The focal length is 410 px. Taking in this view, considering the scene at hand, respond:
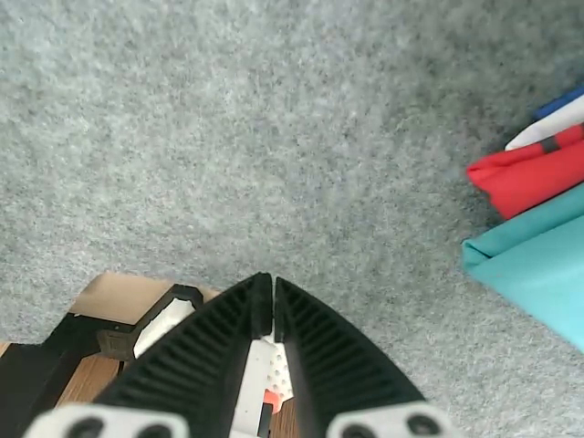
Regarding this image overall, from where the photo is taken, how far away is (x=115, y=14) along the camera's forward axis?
14.2cm

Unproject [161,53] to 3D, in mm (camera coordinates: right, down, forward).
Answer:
(-50, -60, 149)

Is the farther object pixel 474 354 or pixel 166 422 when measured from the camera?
pixel 474 354

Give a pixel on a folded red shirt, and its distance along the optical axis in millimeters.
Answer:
[524,178], 137 millimeters

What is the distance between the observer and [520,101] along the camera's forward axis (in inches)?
5.65

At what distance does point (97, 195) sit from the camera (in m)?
0.195

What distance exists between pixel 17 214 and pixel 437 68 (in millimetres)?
206

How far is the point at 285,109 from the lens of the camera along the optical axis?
15.6 centimetres

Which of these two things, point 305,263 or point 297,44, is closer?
point 297,44

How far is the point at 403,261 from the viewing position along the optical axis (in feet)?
0.614

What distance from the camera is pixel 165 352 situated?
0.307ft

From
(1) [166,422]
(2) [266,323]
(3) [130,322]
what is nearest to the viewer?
(1) [166,422]

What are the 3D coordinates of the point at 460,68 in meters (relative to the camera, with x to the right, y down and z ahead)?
(0.054, -0.051, 0.139)

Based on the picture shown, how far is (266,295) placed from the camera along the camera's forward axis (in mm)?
126

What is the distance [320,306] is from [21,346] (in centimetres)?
22.8

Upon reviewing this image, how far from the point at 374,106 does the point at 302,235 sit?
0.065 metres

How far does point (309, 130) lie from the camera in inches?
6.26

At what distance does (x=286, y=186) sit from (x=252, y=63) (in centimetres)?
5.1
